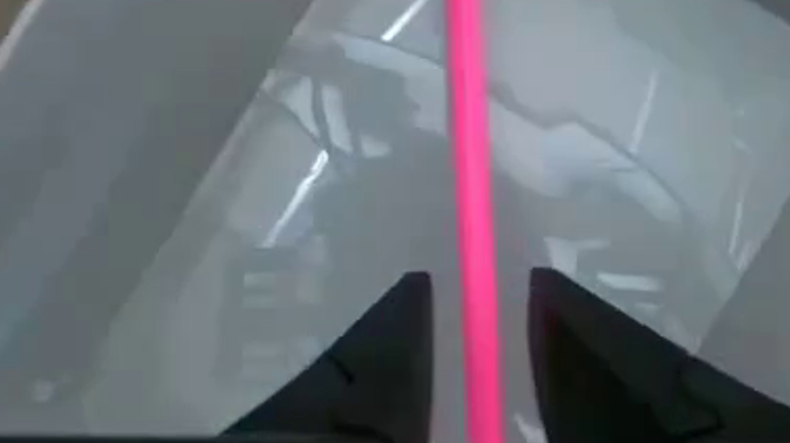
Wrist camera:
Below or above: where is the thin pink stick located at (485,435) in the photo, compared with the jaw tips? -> below
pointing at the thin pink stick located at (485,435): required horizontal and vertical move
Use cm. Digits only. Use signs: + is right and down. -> +0.6, +5.0
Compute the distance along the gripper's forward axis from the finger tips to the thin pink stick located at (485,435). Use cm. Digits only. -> 2.5
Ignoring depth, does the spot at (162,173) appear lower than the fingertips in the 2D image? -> no
